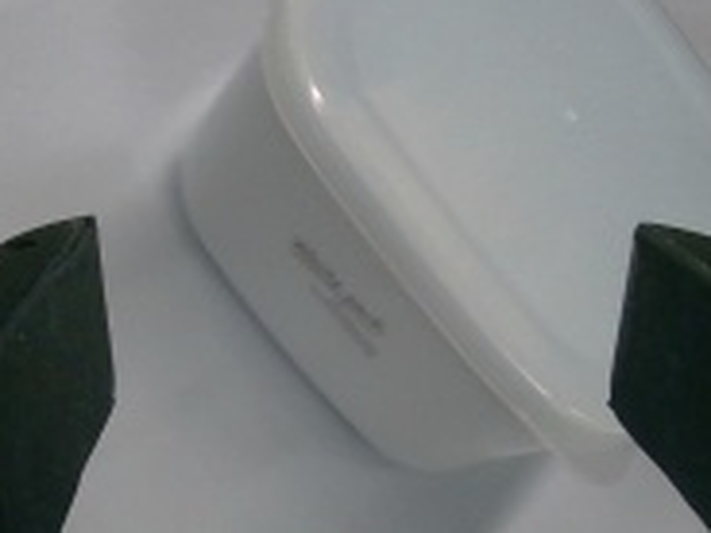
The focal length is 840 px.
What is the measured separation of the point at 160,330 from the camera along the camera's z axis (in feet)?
0.607

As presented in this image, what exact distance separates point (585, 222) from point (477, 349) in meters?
0.043

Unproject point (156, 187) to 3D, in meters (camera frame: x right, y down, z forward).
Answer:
(-0.048, -0.019, 0.199)

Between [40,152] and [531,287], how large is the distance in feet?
0.364

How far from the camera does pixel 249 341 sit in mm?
196

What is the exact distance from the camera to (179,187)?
0.663 feet

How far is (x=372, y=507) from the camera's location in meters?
0.197

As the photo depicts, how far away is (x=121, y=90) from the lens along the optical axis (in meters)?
0.204

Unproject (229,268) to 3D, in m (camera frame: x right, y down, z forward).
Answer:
(-0.029, 0.001, 0.191)

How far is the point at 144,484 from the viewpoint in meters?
0.169

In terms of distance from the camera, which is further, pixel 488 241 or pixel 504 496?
pixel 504 496

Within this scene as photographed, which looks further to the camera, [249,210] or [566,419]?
[249,210]

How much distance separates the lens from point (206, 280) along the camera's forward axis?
0.646ft

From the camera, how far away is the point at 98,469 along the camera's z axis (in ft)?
0.544

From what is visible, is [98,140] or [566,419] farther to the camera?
[98,140]

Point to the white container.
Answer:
(496, 148)

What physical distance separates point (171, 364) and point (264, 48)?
7.3cm

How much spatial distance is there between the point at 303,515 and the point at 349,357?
0.038 meters
